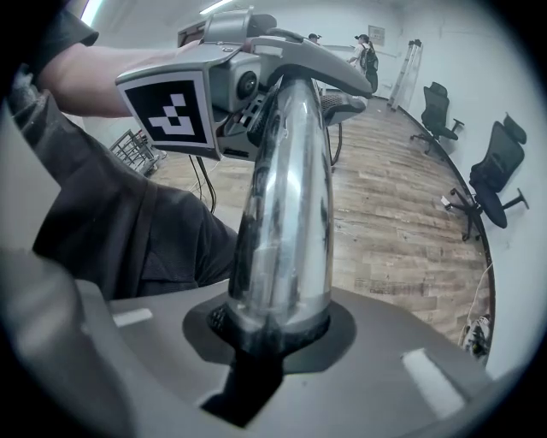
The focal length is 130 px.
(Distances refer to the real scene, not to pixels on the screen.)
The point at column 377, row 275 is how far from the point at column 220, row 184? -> about 1.6 metres
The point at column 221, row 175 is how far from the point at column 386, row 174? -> about 1.8 metres
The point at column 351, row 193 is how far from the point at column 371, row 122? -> about 1.8 metres
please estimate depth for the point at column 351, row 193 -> about 1.0 metres
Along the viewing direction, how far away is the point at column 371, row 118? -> about 1.7 metres
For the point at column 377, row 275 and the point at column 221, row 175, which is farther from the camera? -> the point at column 221, row 175
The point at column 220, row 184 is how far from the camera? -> about 1.4 metres
